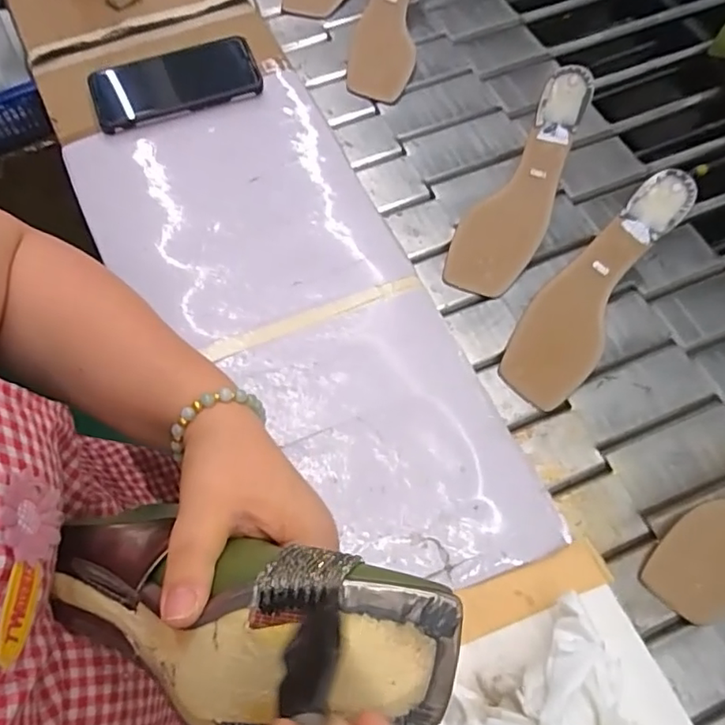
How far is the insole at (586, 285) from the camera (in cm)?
51.1
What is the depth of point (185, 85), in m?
0.56
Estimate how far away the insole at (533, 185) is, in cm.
55.0
